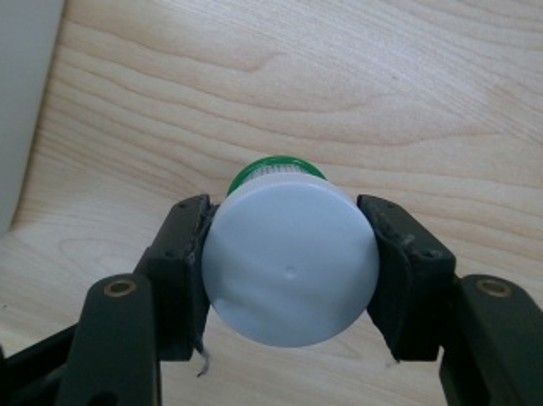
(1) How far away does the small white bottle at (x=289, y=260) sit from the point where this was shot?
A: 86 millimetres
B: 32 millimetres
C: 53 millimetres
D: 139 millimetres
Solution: A
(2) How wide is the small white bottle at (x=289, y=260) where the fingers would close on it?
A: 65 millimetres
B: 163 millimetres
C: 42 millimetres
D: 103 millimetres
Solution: C
